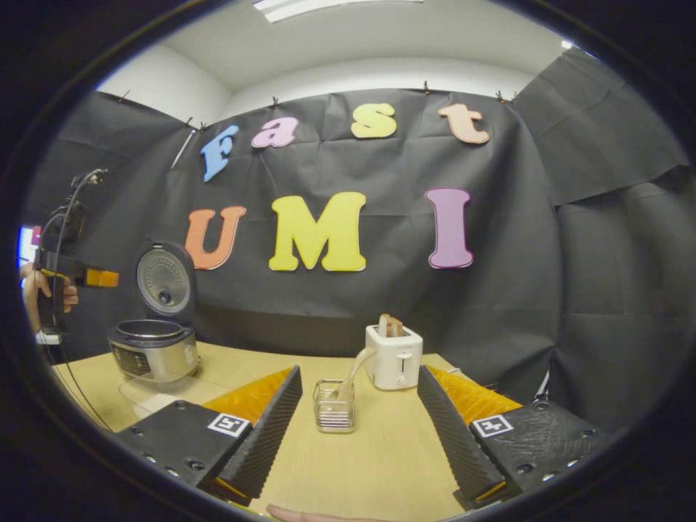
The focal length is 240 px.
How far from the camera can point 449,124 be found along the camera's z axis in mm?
790

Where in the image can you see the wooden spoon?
(355, 371)

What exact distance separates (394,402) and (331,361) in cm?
32.6

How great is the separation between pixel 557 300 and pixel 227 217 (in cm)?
136.9

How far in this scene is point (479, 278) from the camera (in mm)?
716

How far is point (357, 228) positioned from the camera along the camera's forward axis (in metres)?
0.816

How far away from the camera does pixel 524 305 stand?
0.644m

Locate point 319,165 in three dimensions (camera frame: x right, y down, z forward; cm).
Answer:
(-11.6, -43.8, 89.1)

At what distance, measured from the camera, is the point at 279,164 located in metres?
0.922

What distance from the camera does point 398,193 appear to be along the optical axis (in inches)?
31.72

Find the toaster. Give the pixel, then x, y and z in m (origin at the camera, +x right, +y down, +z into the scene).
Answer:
(394, 356), at (0.108, 0.252, 0.513)

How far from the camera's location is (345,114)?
2.969ft

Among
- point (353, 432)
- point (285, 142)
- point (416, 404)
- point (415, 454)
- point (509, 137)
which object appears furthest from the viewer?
point (285, 142)

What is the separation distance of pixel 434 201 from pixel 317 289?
1.736 feet

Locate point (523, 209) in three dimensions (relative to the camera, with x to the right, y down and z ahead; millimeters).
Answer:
(630, -230, 680)

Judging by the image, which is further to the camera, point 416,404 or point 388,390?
point 388,390

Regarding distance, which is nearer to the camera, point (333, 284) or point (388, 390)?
point (388, 390)

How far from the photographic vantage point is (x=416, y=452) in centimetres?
25.8

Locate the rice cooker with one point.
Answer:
[155,348]

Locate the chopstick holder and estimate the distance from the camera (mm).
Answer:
[334,406], 354 mm

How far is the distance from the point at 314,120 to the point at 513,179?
0.898m
